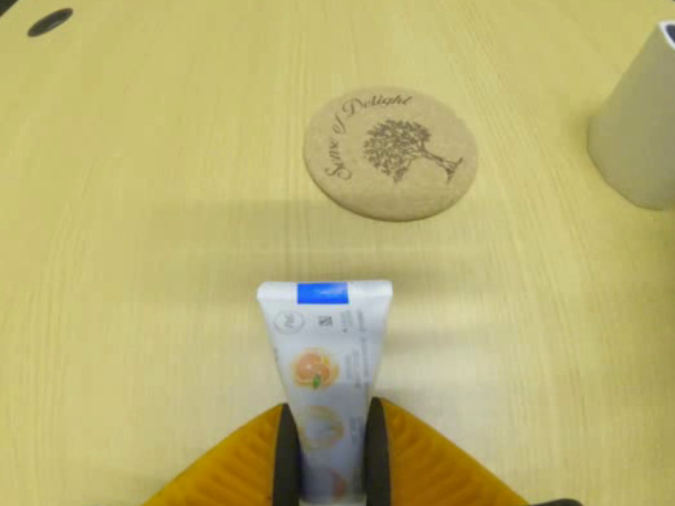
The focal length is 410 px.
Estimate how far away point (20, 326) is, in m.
0.18
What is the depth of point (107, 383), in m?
0.17
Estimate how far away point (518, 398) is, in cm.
16.2
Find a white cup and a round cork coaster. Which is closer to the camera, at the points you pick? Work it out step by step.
White cup: pixel (669, 140), depth ≈ 16.2 cm
Round cork coaster: pixel (391, 143), depth ≈ 22.9 cm
Depths: 16.2 < 22.9
Answer: white cup
